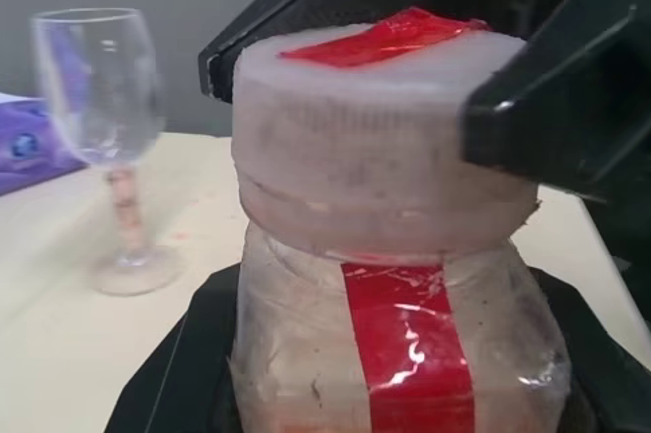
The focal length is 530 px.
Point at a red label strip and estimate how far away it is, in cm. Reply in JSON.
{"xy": [412, 357], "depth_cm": 5.7}
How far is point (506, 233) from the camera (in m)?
0.063
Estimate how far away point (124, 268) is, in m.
0.371
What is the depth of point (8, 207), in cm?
45.7
